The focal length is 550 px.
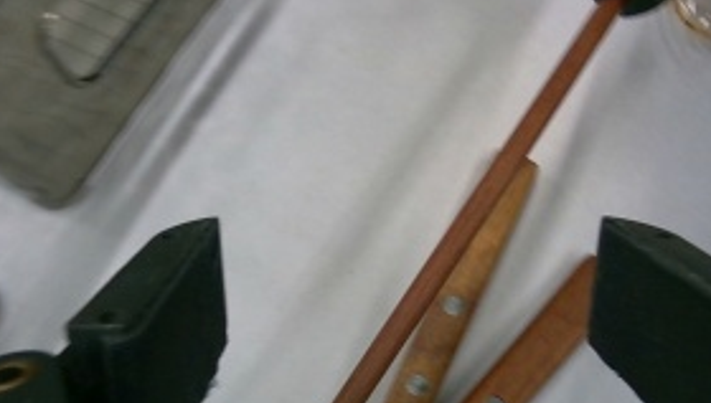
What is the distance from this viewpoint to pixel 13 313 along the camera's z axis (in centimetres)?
18.1

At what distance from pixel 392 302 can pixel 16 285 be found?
126mm

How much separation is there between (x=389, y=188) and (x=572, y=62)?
0.07 m

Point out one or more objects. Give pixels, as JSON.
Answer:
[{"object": "wooden stick", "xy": [435, 277]}]

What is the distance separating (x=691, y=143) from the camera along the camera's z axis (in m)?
0.20

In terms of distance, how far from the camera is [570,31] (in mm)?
225

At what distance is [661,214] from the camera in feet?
0.64

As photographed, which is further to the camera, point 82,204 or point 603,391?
point 82,204

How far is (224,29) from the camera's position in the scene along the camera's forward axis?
8.89 inches

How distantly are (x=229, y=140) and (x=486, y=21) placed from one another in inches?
4.52

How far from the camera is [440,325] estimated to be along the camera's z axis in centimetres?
16.8

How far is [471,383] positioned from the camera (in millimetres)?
171

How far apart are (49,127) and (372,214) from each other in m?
0.11

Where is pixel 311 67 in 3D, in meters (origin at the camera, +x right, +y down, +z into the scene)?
(-0.017, -0.053, 0.219)

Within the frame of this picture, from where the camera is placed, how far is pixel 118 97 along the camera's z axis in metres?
0.19

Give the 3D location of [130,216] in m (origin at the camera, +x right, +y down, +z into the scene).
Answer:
(-0.079, 0.005, 0.194)

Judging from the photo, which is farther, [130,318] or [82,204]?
[82,204]

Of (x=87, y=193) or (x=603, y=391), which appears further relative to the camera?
(x=87, y=193)
